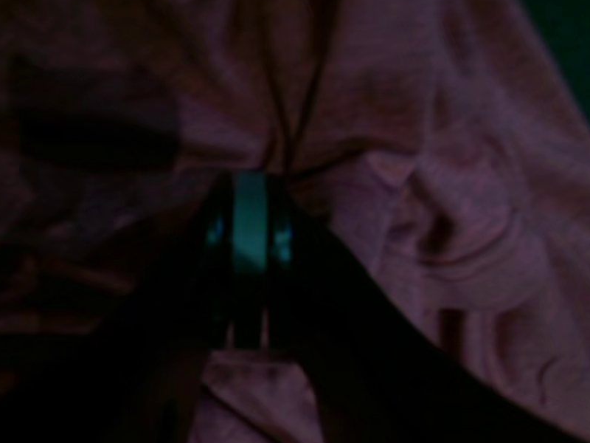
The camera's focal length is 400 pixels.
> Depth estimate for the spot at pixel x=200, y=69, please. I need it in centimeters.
12.4 centimeters
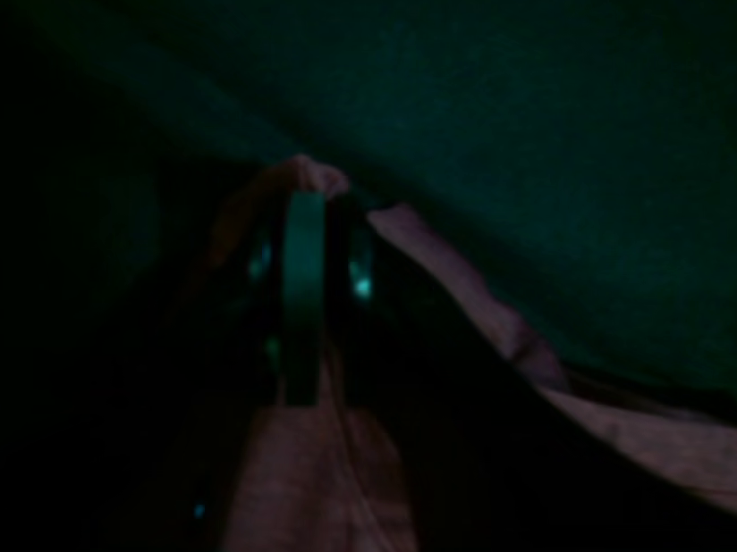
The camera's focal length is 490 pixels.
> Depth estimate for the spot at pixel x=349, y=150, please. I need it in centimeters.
16.4 centimeters
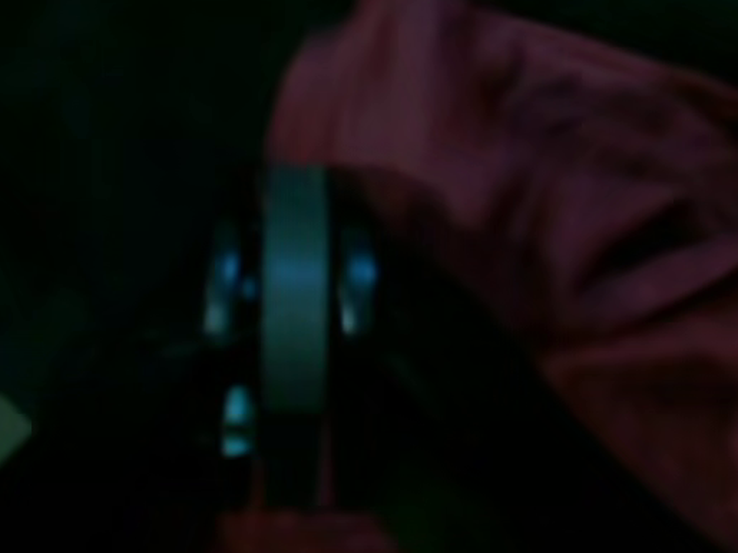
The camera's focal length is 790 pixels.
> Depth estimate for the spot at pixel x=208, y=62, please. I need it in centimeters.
22.0 centimeters
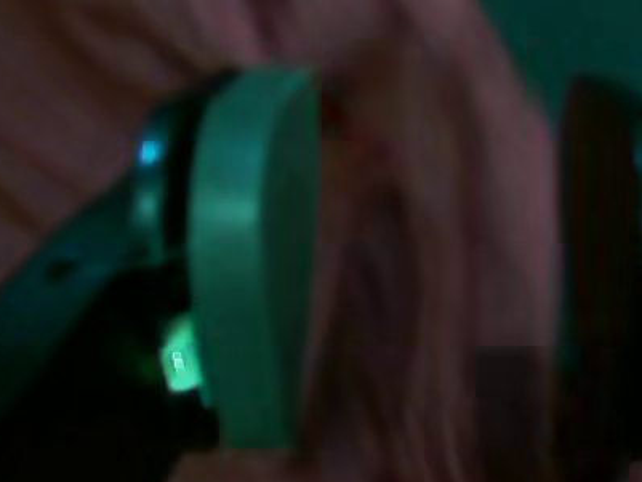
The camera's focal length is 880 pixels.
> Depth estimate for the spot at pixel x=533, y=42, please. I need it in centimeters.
19.3 centimeters
